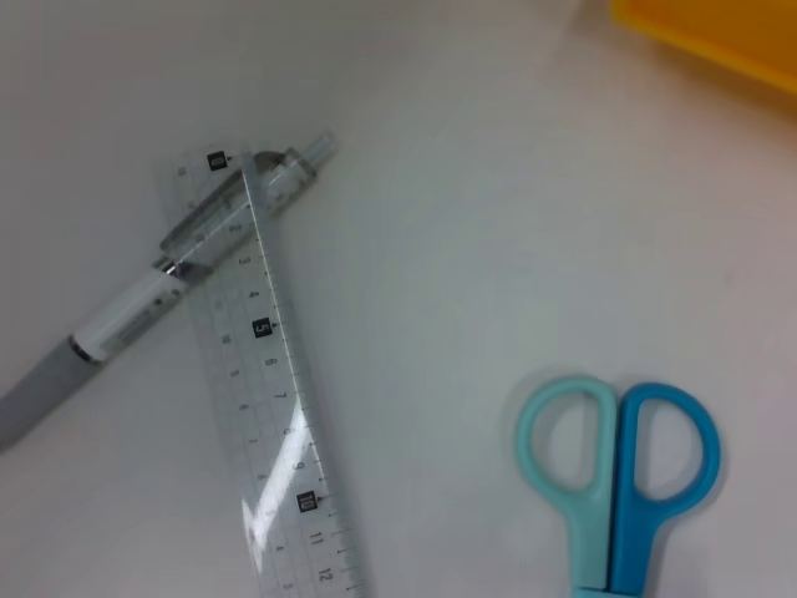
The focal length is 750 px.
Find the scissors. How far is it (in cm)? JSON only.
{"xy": [613, 520], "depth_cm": 19.7}
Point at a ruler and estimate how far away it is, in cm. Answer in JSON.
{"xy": [297, 522], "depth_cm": 20.8}
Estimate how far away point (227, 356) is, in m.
0.219
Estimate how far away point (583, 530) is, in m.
0.197
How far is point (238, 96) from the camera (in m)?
0.233
